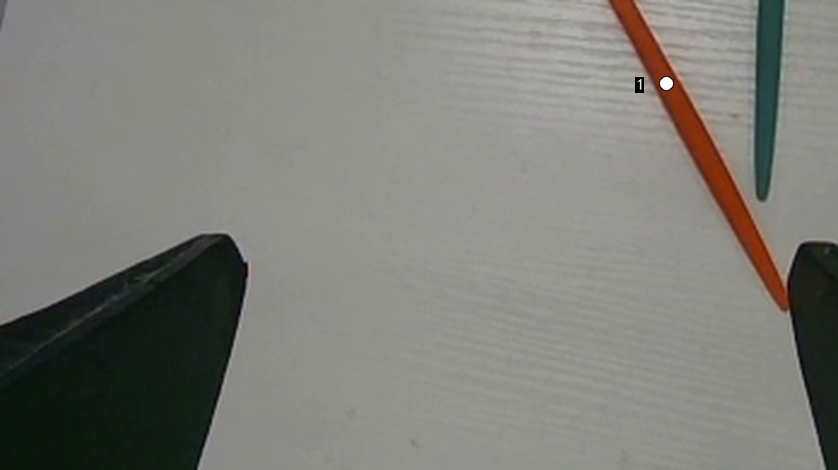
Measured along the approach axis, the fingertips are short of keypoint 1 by 0.139 m.
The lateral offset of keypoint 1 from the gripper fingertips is 0.044 m to the right.
